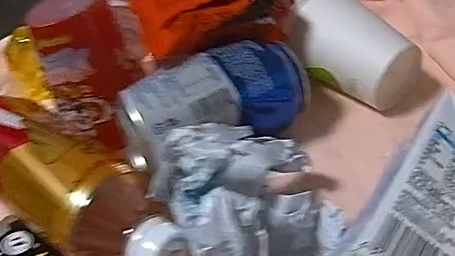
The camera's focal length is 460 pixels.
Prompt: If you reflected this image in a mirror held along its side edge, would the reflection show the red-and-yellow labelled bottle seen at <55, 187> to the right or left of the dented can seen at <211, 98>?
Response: Right.

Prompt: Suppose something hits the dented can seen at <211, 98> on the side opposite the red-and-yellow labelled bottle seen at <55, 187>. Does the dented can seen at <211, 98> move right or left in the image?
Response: Left.

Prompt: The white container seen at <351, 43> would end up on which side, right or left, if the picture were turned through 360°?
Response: Right.

